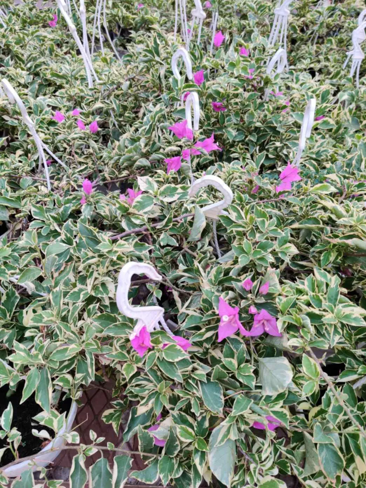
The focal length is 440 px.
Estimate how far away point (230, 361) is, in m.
0.394
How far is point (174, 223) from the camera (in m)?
0.487
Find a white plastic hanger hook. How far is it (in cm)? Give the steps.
Pixel: (139, 312)
Edge pixels: (127, 262), (150, 332)
Span in the image = sqrt((150 - 127)^2 + (332 - 262)^2) = 74 px
True span ≈ 5.9 cm
Distance from the camera = focal length * true span / span in the image = 440 * 5.9 / 74 = 35.1 cm
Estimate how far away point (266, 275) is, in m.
0.423
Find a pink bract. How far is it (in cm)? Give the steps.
Pixel: (229, 320)
Edge pixels: (220, 297), (232, 334)
Span in the image = sqrt((232 - 220)^2 + (334 - 297)^2) = 39 px
True span ≈ 3.6 cm
Distance from the camera = focal length * true span / span in the image = 440 * 3.6 / 39 = 40.6 cm
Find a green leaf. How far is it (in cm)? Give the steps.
Pixel: (43, 390)
Edge pixels: (43, 409), (44, 367)
Span in the image = sqrt((44 - 43)^2 + (409 - 367)^2) = 42 px
True span ≈ 3.9 cm
Distance from the camera = focal length * true span / span in the image = 440 * 3.9 / 42 = 40.9 cm
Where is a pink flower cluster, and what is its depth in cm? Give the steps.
Pixel: (236, 324)
Edge pixels: (220, 318), (276, 326)
Span in the image = sqrt((276 - 220)^2 + (326 - 318)^2) = 57 px
True span ≈ 5.2 cm
Distance from the camera = focal length * true span / span in the image = 440 * 5.2 / 57 = 40.1 cm
